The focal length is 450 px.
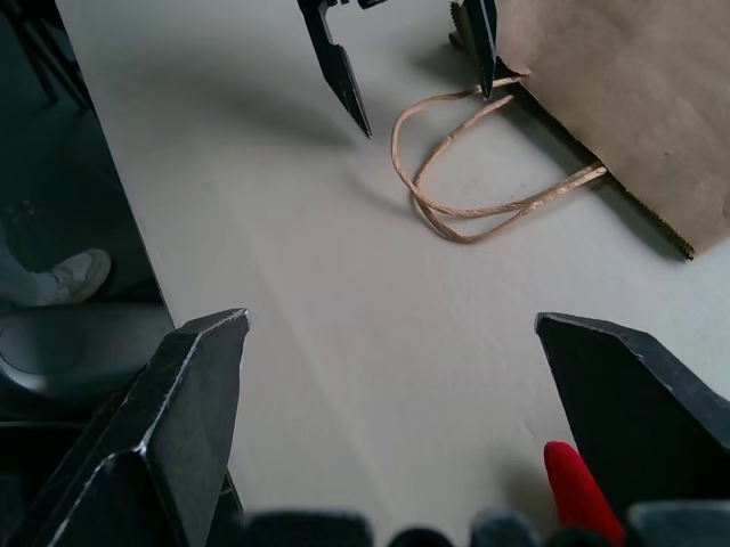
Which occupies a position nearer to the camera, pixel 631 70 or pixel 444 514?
pixel 444 514

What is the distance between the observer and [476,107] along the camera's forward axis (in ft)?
0.814

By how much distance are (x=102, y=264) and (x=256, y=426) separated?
3.068ft

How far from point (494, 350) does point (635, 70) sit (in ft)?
0.543

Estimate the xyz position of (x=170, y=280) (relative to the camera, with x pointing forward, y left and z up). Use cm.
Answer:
(20.8, 8.7, -0.3)

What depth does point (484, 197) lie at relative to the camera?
0.219 m

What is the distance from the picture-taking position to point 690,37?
22.1 centimetres

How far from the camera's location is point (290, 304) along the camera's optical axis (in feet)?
0.655

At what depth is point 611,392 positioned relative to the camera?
76 millimetres

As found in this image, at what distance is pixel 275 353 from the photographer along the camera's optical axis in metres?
0.188

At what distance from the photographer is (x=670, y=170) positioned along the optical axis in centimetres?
20.7

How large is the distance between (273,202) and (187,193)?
0.047 metres

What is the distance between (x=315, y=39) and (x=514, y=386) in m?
0.188

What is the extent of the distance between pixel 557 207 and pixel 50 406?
372 mm

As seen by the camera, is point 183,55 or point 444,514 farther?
point 183,55

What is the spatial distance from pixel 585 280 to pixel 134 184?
228 millimetres

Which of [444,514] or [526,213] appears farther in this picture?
[526,213]

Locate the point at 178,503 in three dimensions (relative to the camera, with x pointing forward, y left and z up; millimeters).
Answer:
(62, 25, -32)

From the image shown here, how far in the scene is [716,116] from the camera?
0.207m

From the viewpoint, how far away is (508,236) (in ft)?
0.684

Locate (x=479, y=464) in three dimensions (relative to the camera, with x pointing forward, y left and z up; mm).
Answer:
(162, -44, -69)
